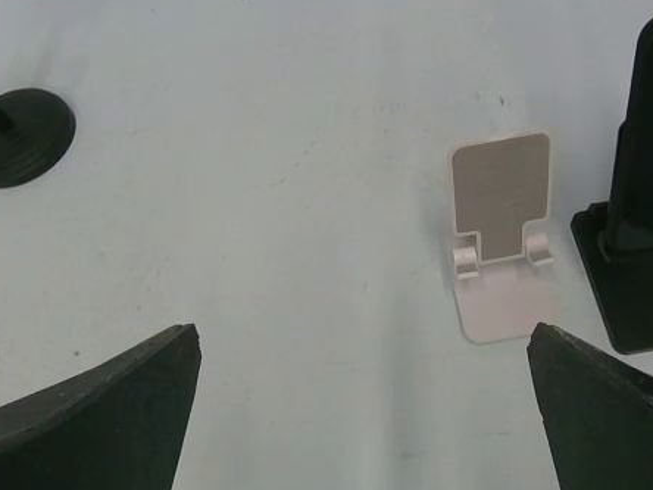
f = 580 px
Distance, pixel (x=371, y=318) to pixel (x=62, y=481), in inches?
13.7 in
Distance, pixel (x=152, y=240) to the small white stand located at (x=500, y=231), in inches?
11.3 in
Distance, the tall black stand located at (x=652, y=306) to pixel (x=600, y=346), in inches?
1.8 in
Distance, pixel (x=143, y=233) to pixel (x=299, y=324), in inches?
6.5 in
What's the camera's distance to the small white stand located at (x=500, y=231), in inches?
14.8 in
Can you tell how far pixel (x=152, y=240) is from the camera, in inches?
19.4 in
